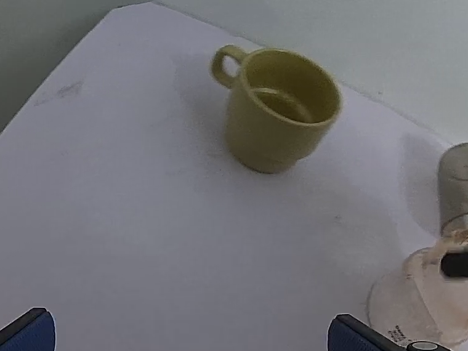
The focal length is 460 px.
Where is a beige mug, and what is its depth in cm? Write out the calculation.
Location: (290, 104)
Edge pixels: (268, 49), (293, 164)
Apparent size = sqrt((293 - 268)**2 + (164 - 49)**2) = 118 px
True size ~ 10.7 cm
Distance = focal length * true size / apparent size = 460 * 10.7 / 118 = 41.7 cm
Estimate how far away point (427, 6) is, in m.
0.382
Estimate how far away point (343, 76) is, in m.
0.491
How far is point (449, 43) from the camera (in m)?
0.402
